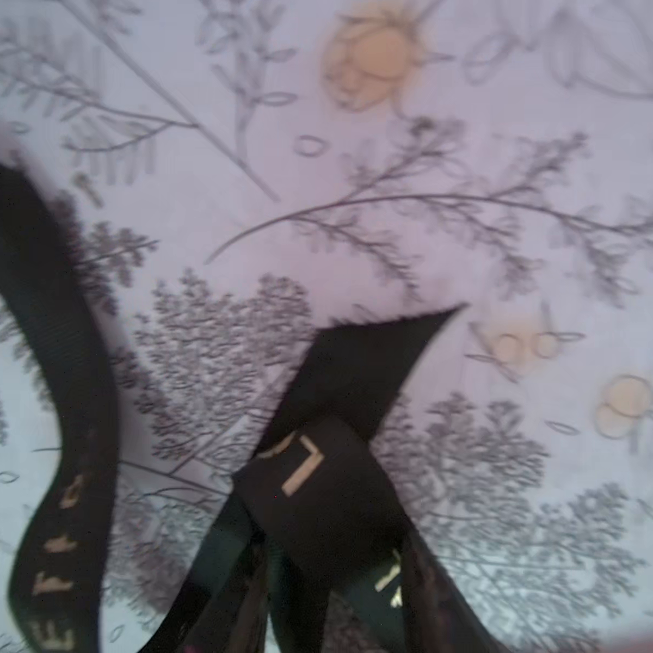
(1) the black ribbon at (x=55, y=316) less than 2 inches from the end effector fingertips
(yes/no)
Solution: no
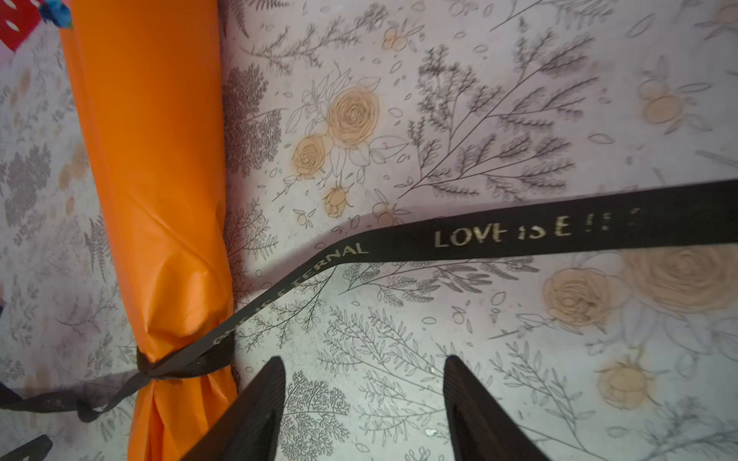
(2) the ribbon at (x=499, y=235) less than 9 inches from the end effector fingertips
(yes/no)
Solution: yes
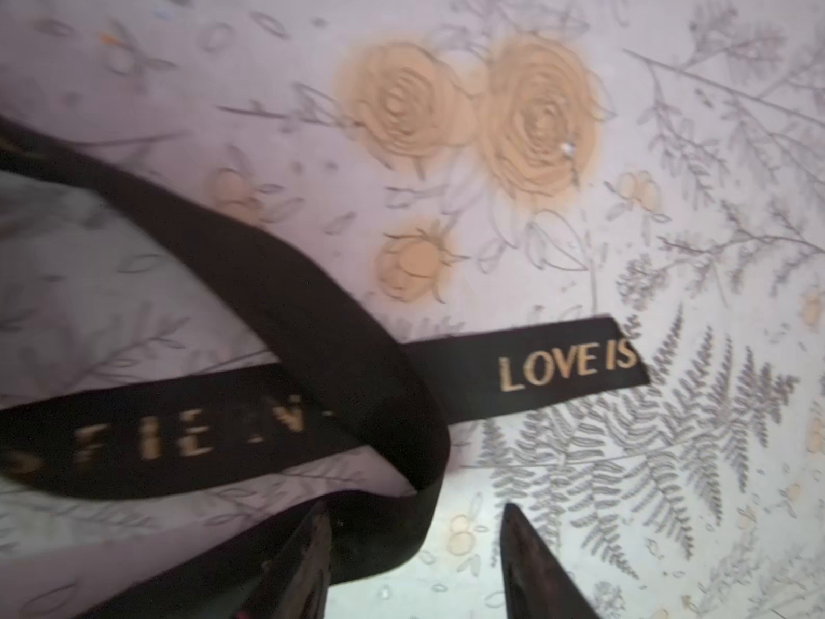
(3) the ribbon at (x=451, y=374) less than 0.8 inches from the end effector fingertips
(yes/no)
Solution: no
